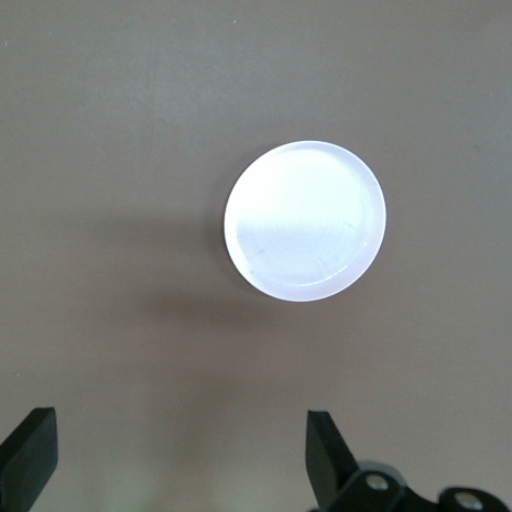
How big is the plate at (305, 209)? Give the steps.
Physical size ~ 18.7 cm
Edge pixels: (304, 141), (304, 301)
Size in the image = 301 - 141 = 160 px
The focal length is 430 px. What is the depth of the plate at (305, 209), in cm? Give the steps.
Distance = focal length * physical size / size in the image = 430 * 18.7 / 160 = 50.3 cm
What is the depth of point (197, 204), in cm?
49.6
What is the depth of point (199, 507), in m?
0.615
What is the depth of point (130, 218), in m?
0.498
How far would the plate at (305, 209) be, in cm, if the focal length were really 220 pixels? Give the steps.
Distance = focal length * physical size / size in the image = 220 * 18.7 / 160 = 25.7 cm
